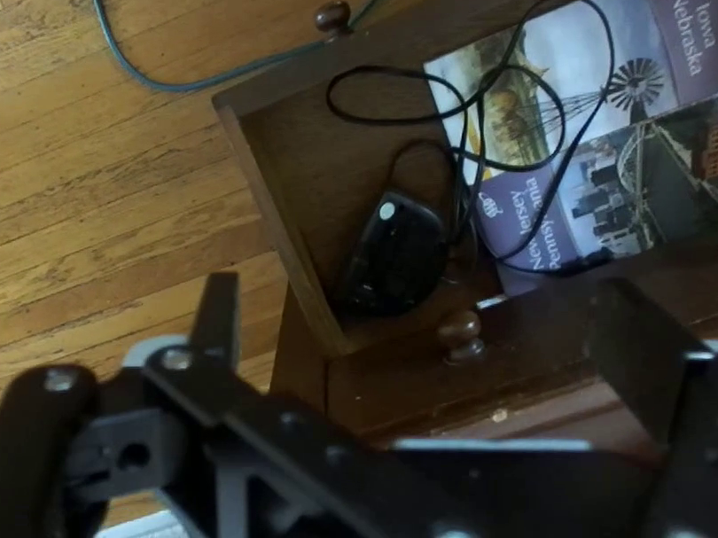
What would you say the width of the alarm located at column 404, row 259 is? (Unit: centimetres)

about 6.7 centimetres

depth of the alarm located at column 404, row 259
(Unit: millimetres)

about 476 millimetres

